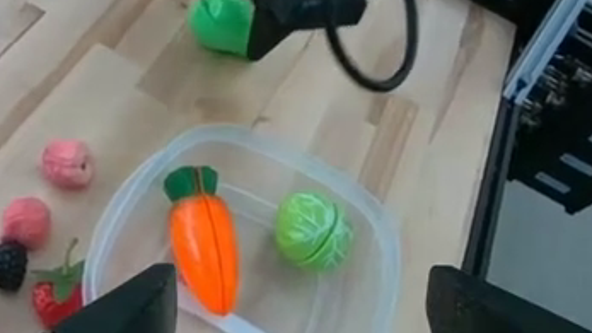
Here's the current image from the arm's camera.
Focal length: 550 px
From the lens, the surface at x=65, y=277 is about twelve inches away.
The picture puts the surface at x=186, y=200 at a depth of thirteen inches.
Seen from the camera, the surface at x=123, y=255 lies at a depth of thirteen inches.
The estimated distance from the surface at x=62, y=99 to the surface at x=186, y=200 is five inches.
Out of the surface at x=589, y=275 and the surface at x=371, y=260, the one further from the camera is the surface at x=589, y=275.
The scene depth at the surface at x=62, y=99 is fifteen inches.
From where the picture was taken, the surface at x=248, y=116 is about seventeen inches away.
